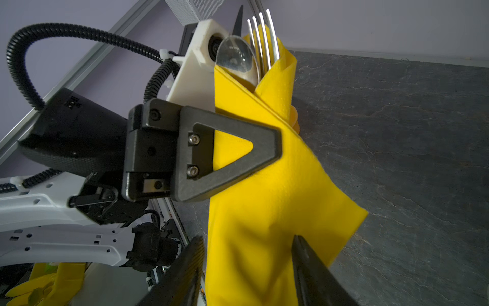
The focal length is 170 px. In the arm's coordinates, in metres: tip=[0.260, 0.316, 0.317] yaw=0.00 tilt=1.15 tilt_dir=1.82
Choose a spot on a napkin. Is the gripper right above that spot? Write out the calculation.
Napkin: at (278, 185)
Going straight down, the gripper lands at: (249, 246)
Error right in the image ≈ 0.025 m
Error up in the image ≈ 0.024 m
Image right, in the arm's axes = (cos(yaw), sin(yaw)) = (cos(0.00), sin(0.00)) = (1.000, 0.000)
Image up, in the arm's axes = (-sin(yaw), cos(yaw)) = (0.000, 1.000)
Move = error right × image right + error up × image up = 0.025 × (1.000, 0.000) + 0.024 × (0.000, 1.000) = (0.025, 0.024) m
New position = tip + move = (0.260, 0.316) + (0.025, 0.024) = (0.285, 0.340) m
Distance to move = √(0.025² + 0.024²) = 0.035 m
Lined up (within 0.02 m)? 0.035 ≥ 0.02, so no
